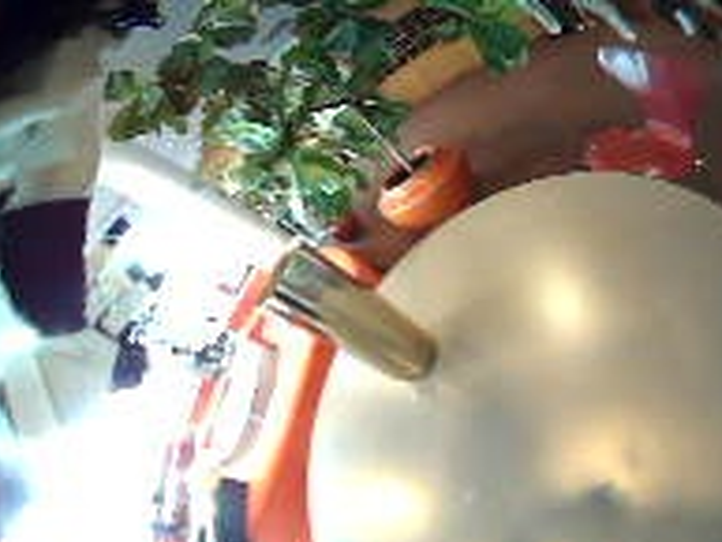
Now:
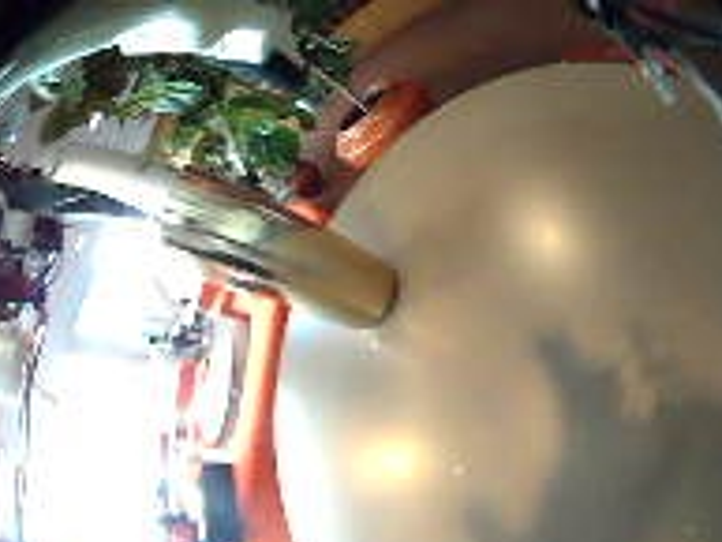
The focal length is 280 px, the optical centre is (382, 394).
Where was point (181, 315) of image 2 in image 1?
[205, 332]
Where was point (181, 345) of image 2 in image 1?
[201, 361]
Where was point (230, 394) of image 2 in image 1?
[249, 416]
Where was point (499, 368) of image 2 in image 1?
[509, 431]
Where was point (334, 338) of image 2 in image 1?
[374, 386]
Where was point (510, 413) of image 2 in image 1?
[514, 465]
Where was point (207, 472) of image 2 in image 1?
[223, 486]
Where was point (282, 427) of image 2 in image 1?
[317, 458]
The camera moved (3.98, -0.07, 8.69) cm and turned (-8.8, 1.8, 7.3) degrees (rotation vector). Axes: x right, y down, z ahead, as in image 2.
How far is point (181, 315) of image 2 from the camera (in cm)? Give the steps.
In image 1: (205, 332)
Lens distortion: too large to triangulate
Depth by eye ≈ 437.1 cm
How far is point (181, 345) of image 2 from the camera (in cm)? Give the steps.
In image 1: (201, 361)
Lens distortion: too large to triangulate
Depth by eye ≈ 441.0 cm
